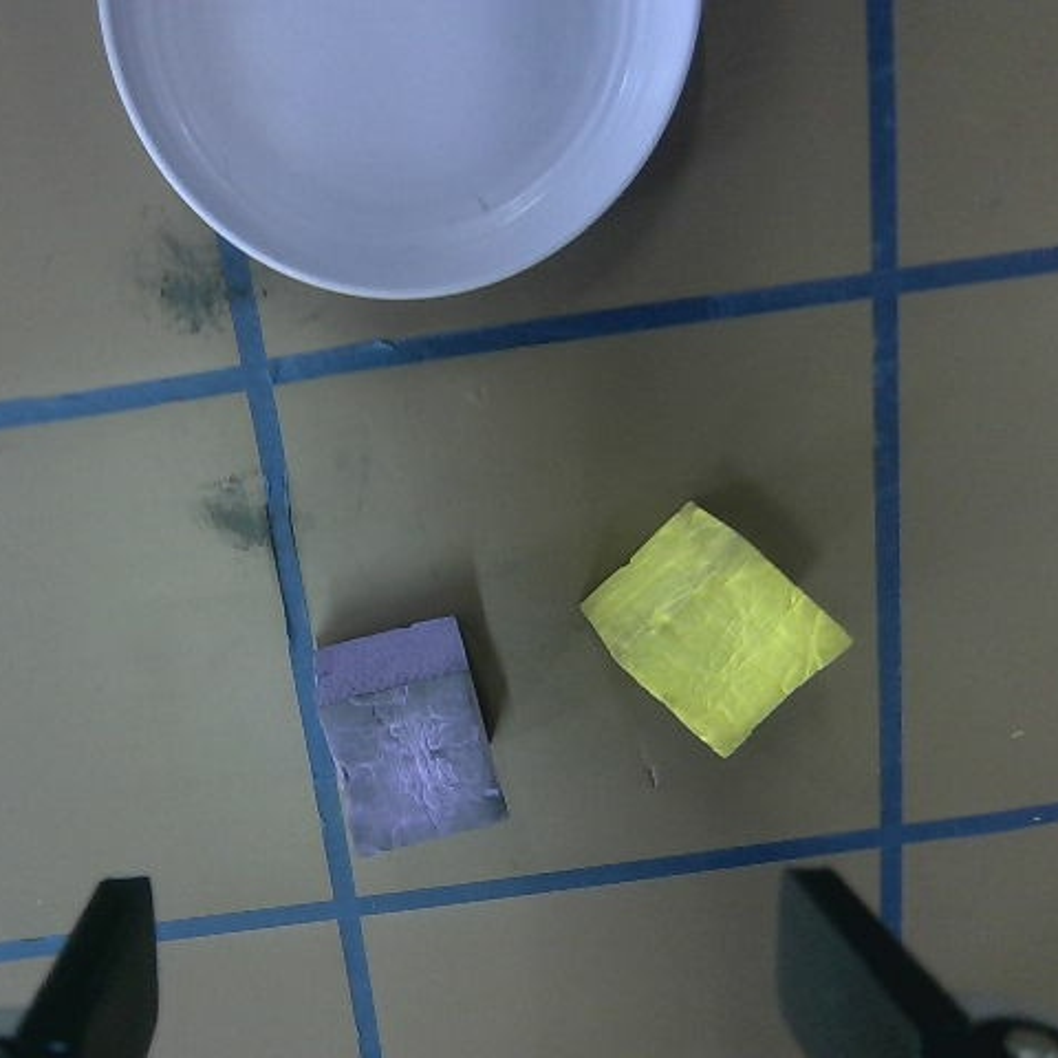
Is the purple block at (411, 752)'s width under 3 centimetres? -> No.
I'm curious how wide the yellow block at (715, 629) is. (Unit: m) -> Just about 0.078 metres.
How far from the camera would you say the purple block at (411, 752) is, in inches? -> The purple block at (411, 752) sits about 14.6 inches away.
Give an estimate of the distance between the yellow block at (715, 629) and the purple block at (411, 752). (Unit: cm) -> Looks like 11.7 centimetres.
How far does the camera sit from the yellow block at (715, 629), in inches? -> Roughly 14.1 inches.
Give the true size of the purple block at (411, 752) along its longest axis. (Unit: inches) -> Around 3.2 inches, longest side.
